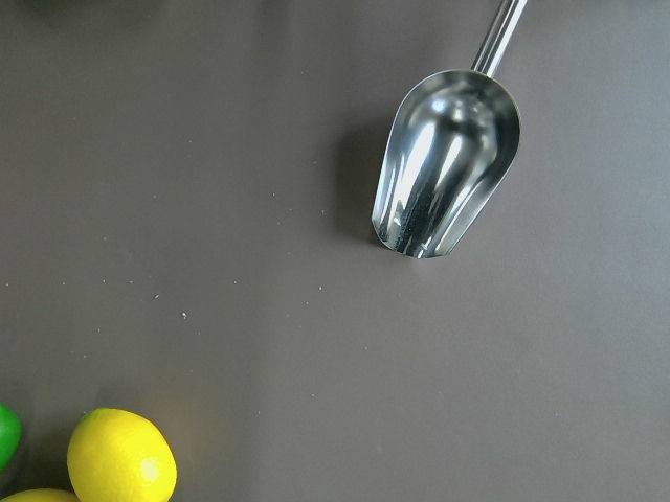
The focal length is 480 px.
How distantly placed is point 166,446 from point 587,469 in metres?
0.340

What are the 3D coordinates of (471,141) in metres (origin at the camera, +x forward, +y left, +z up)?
(0.390, -0.109, 0.087)

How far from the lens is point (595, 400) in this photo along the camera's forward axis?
403mm

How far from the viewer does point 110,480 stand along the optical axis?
1.070 feet

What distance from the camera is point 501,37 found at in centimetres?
36.8

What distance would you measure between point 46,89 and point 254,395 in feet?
1.026

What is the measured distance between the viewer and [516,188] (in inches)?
16.28

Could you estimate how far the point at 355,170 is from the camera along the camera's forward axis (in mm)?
411

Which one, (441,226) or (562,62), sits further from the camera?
(562,62)

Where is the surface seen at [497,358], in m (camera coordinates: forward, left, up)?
(0.404, -0.135, -0.091)

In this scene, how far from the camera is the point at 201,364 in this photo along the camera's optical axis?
0.397 meters

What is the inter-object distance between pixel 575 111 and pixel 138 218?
384 mm

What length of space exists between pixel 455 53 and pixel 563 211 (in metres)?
0.165

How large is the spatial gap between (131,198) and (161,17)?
15.9cm

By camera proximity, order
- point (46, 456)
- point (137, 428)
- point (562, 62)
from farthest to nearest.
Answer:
point (562, 62) → point (46, 456) → point (137, 428)

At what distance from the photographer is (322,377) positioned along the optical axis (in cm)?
39.9

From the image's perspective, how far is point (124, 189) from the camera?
15.95 inches

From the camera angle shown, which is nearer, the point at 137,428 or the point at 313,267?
the point at 137,428

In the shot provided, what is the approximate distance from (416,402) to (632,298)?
0.669ft

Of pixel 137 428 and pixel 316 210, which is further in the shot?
pixel 316 210

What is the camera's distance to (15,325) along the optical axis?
0.396 metres

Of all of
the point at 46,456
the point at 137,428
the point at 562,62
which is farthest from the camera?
the point at 562,62

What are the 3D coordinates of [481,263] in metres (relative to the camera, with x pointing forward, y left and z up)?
(0.409, -0.122, -0.012)
